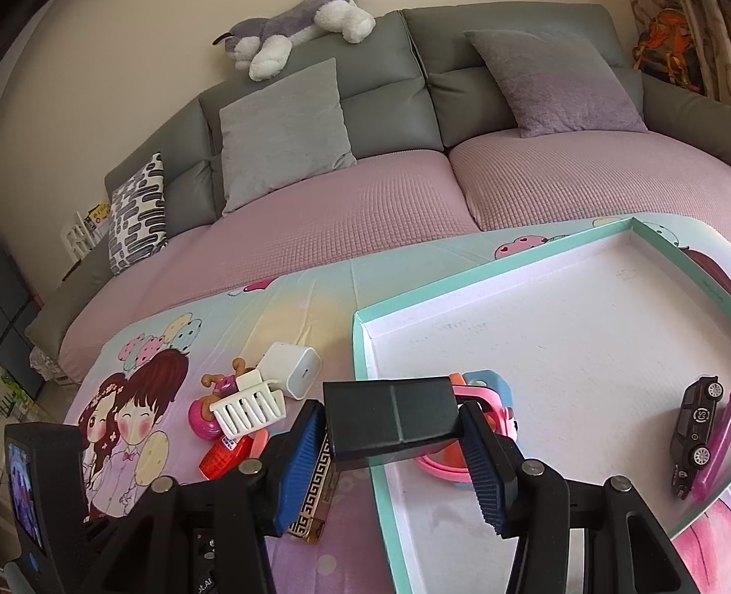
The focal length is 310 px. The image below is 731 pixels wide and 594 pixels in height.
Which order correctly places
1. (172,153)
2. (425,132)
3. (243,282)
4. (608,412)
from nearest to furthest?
(608,412), (243,282), (425,132), (172,153)

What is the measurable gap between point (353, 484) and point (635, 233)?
1.086 feet

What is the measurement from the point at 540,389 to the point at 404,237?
0.291 m

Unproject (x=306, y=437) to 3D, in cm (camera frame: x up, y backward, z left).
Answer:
(-4.3, -8.8, 1.9)

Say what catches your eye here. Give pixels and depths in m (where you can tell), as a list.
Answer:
- grey sofa (382, 117): 0.781 m
- black toy car (695, 431)
- black rectangular block (393, 415): 0.102 m
- teal-rimmed white tray (560, 332): 0.195 m
- white charger (291, 369): 0.236 m
- purple bar (718, 438)

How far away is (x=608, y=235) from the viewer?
226mm

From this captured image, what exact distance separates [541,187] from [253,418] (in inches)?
18.14

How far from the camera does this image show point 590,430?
0.444 feet

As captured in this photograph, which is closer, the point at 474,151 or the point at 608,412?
the point at 608,412

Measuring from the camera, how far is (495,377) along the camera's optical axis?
16.9cm

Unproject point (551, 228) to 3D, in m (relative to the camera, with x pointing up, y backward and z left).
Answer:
(0.081, -0.300, -0.205)

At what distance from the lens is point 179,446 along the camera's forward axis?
9.36 inches

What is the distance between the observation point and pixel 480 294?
0.248 metres

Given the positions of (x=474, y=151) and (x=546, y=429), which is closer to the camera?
(x=546, y=429)

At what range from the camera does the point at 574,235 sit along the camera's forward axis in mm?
227

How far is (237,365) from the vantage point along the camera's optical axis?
262mm

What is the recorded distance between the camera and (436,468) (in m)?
0.134

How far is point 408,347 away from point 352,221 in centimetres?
28.6
